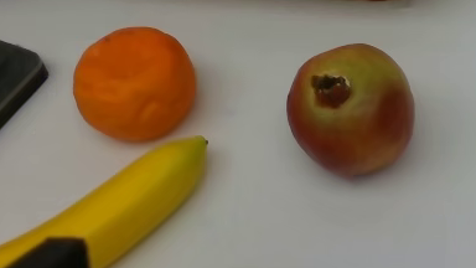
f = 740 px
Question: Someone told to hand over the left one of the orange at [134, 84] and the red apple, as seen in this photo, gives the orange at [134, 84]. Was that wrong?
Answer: No

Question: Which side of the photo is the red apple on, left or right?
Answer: Right

